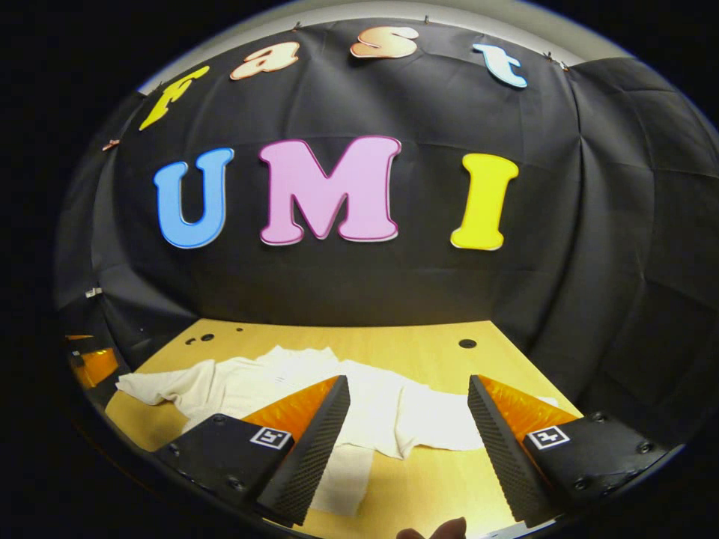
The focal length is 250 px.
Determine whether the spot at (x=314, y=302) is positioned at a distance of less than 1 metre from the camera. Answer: Yes
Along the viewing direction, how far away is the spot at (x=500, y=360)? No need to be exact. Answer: Around 0.50 metres
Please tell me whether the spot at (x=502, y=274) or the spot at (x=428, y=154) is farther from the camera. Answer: The spot at (x=502, y=274)
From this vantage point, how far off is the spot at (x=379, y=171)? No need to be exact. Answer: Around 0.55 metres
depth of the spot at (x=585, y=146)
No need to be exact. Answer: Around 0.44 metres
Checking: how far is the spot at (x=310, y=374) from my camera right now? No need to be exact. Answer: Around 0.51 metres
